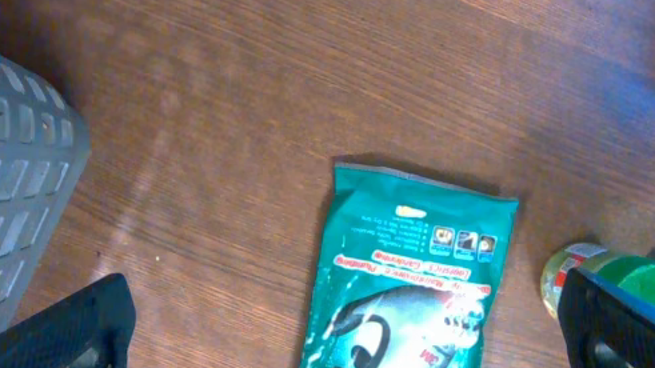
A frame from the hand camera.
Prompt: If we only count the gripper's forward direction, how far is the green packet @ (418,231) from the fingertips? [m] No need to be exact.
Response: Moving straight along its axis, the tool tip reaches the level of the green packet @ (418,231) after 0.18 meters.

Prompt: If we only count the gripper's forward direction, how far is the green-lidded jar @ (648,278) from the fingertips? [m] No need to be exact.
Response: Moving straight along its axis, the tool tip reaches the level of the green-lidded jar @ (648,278) after 0.12 meters.

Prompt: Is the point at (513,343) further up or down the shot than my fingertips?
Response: In the shot, the point at (513,343) appears further down.

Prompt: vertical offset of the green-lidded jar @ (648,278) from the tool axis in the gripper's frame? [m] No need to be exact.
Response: The gripper's vertical error to the green-lidded jar @ (648,278), expressed in its own frame, is 0.11 meters down.

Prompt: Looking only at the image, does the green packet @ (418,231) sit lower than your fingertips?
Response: No.

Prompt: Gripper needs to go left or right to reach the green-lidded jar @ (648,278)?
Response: To line up with the green-lidded jar @ (648,278), the gripper must shift right.

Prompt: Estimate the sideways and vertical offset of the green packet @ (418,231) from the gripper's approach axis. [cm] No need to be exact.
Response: To line the gripper up with the green packet @ (418,231) in its own frame, it should move 5 centimeters right and 12 centimeters down.

